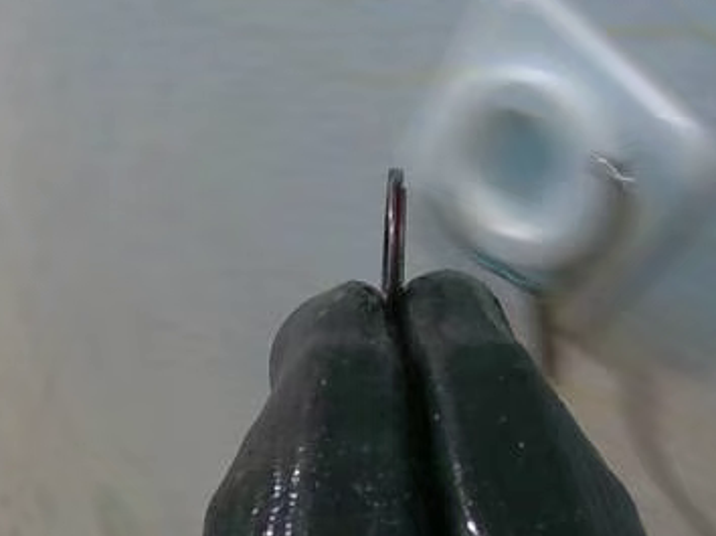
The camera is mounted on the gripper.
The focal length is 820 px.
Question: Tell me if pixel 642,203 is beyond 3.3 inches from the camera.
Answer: Yep

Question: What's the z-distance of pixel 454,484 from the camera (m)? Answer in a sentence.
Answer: Along the camera's viewing axis, pixel 454,484 is 0.063 metres out.

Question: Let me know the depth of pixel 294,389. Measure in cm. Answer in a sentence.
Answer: In camera coordinates, pixel 294,389 has a depth of 7.3 centimetres.

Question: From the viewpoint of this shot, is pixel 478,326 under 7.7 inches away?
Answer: Yep

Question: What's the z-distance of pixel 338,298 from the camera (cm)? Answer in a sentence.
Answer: Pixel 338,298 is at a depth of 10.2 centimetres.

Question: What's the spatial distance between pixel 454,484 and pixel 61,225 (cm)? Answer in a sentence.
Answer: Pixel 454,484 and pixel 61,225 are 25.6 centimetres apart.

